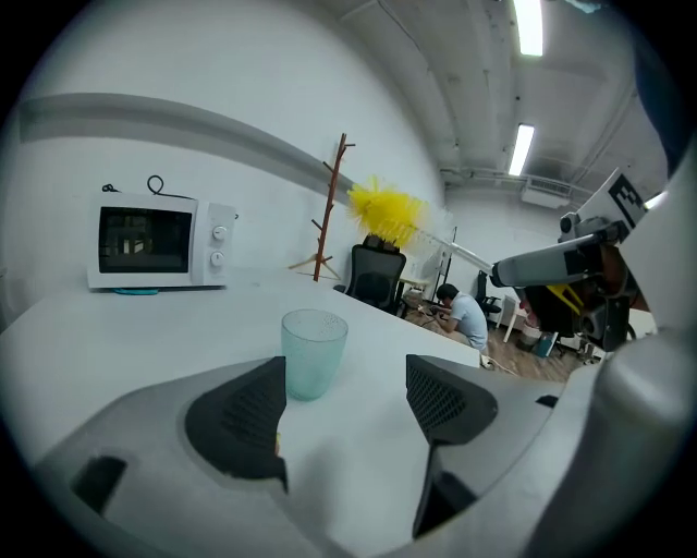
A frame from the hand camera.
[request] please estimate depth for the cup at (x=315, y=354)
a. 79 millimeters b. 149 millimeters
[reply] b. 149 millimeters
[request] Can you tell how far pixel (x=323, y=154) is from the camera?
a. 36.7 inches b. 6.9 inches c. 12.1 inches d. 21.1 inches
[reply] a. 36.7 inches
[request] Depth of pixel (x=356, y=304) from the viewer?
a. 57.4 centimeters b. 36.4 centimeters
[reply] a. 57.4 centimeters
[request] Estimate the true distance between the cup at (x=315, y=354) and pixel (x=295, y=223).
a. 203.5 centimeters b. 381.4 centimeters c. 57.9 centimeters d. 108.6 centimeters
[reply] d. 108.6 centimeters
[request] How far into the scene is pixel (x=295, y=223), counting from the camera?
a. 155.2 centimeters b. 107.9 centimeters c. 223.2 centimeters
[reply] b. 107.9 centimeters
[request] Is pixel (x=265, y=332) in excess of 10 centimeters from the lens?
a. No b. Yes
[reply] b. Yes
